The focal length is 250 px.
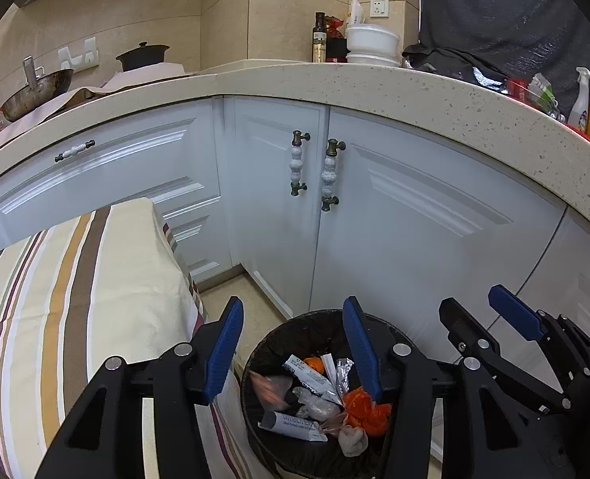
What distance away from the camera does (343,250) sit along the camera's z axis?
424mm

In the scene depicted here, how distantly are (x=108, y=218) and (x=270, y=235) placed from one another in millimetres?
410

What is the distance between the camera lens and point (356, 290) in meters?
0.43

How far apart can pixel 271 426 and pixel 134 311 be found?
0.21 metres

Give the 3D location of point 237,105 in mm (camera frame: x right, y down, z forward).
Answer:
(-140, -328, 527)

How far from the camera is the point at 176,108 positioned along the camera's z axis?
511 mm

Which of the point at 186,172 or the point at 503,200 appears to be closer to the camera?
the point at 503,200

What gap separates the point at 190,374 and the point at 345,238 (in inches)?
14.35

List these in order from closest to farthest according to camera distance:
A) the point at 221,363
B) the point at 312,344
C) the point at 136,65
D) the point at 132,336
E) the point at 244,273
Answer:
the point at 221,363
the point at 132,336
the point at 312,344
the point at 136,65
the point at 244,273

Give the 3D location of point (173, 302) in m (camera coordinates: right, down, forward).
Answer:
(-0.103, 0.053, 0.187)

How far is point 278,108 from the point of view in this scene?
1.362ft

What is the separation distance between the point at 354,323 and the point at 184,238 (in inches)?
29.26

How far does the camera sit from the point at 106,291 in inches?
6.87

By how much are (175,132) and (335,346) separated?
623 mm

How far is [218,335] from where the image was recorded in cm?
8.9

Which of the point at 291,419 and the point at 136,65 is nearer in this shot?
the point at 291,419

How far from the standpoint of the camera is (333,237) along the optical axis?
0.43 metres

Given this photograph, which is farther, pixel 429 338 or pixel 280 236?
pixel 280 236

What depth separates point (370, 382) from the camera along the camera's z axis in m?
0.07

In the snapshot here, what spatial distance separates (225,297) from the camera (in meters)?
0.91

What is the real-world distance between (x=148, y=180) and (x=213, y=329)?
2.048 ft

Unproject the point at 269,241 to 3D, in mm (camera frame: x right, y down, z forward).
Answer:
(-67, 5, 652)

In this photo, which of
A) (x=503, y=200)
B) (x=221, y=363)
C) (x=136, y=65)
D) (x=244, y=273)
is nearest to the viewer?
(x=221, y=363)
